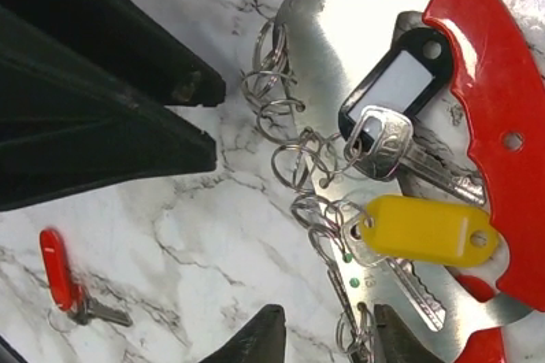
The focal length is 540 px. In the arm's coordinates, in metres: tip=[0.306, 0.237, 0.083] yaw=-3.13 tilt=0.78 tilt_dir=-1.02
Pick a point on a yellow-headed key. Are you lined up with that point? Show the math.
Yellow-headed key: pixel (407, 228)
Going straight down, the gripper lands at: (408, 263)
Error right in the picture ≈ 0.002 m
Error up in the picture ≈ 0.015 m
Picture right, in the arm's axes = (cos(yaw), sin(yaw)) = (cos(-3.13), sin(-3.13)) = (-1.000, -0.012)
Picture up, in the arm's axes = (-sin(yaw), cos(yaw)) = (0.012, -1.000)
Move = error right * picture right + error up * picture up = 0.002 * (-1.000, -0.012) + 0.015 * (0.012, -1.000) = (-0.002, -0.015) m
Goal = tip + move = (0.306, 0.237) + (-0.002, -0.015) = (0.304, 0.222) m
Length of the move = sqrt((-0.002)^2 + (-0.015)^2) = 0.015 m
Lined up (within 0.02 m)? 0.015 < 0.02, so yes
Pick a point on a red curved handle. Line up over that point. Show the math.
Red curved handle: pixel (499, 88)
Going straight down, the gripper lands at: (408, 263)
Error right in the picture ≈ 0.032 m
Error up in the picture ≈ 0.063 m
Picture right, in the arm's axes = (cos(yaw), sin(yaw)) = (cos(-3.13), sin(-3.13)) = (-1.000, -0.012)
Picture up, in the arm's axes = (-sin(yaw), cos(yaw)) = (0.012, -1.000)
Move = error right * picture right + error up * picture up = 0.032 * (-1.000, -0.012) + 0.063 * (0.012, -1.000) = (-0.031, -0.063) m
Goal = tip + move = (0.306, 0.237) + (-0.031, -0.063) = (0.275, 0.174) m
Length of the move = sqrt((-0.031)^2 + (-0.063)^2) = 0.070 m
Lined up to begin with (within 0.02 m)? 0.070 >= 0.02, so no
